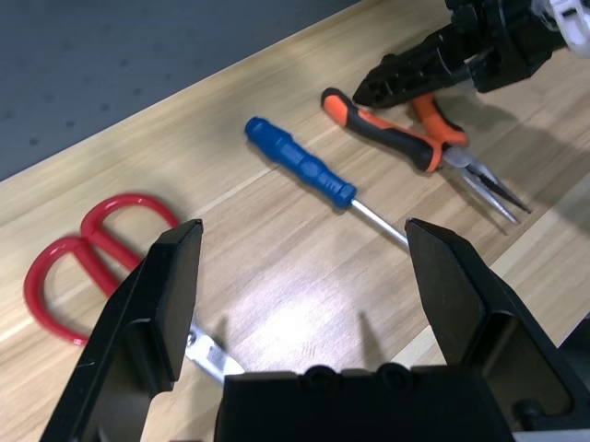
If I'm looking through this camera, how far away is point x=569, y=306? Roughly is fine.
22 cm
What's the range from the camera to the blue-handled screwdriver at x=300, y=170? Roughly is fine.
23 cm
The red-handled scissors at x=92, y=259 and the blue-handled screwdriver at x=300, y=170: distance? Roughly is fine.
14 cm
Which is further off, the red-handled scissors at x=92, y=259 or point x=182, y=277?
The red-handled scissors at x=92, y=259
